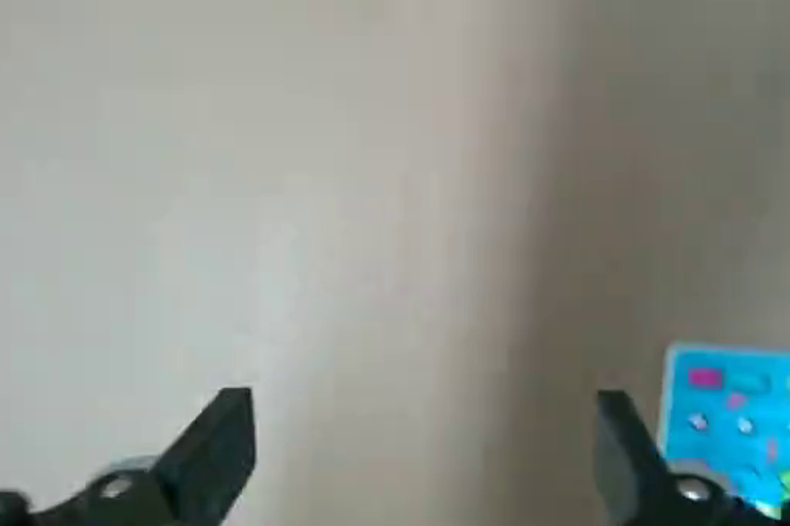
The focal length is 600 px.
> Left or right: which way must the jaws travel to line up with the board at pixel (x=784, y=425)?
Right
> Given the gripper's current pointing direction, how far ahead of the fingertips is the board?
Roughly 0.255 m
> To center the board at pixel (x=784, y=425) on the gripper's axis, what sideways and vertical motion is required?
Right 0.233 m, then down 0.138 m
